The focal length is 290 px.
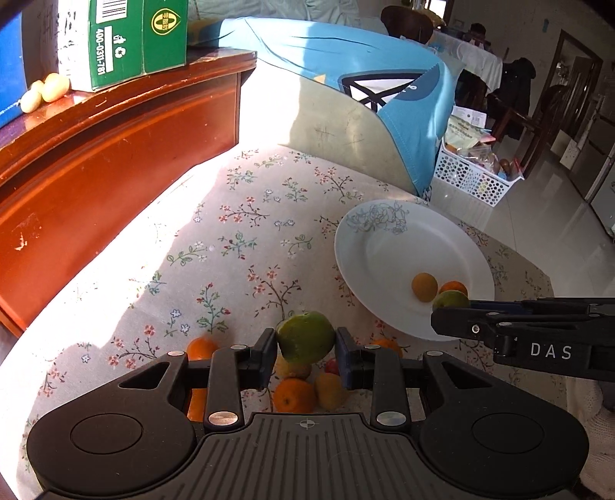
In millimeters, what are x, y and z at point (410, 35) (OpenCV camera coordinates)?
(681, -1532, 1359)

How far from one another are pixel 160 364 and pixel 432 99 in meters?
0.400

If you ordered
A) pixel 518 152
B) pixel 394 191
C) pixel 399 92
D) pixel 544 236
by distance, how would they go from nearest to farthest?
pixel 399 92, pixel 394 191, pixel 544 236, pixel 518 152

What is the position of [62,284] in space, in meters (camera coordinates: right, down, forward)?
(-0.277, 0.021, 0.234)

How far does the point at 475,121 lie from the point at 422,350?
4.679 feet

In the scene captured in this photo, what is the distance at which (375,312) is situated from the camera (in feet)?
0.843

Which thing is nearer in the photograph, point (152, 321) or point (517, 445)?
point (517, 445)

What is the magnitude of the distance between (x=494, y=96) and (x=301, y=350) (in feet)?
8.334

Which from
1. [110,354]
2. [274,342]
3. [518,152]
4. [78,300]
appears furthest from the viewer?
[518,152]

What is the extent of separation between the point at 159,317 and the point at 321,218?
0.720 feet

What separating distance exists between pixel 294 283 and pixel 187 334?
4.50 inches

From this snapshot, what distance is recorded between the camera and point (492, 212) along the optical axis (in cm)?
111.2

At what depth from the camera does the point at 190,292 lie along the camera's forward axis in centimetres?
26.1

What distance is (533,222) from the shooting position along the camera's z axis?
3.845 ft

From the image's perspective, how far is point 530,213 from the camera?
4.031ft

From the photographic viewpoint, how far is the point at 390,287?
0.293m

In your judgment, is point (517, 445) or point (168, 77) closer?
point (517, 445)

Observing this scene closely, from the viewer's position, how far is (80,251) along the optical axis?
0.249 meters

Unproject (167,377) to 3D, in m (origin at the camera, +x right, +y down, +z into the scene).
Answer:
(-0.044, 0.034, 0.077)

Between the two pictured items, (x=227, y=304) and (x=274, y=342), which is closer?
(x=274, y=342)

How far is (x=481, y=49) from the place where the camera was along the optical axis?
144.3 cm

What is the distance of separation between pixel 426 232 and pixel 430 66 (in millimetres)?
227

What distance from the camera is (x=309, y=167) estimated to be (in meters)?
0.414
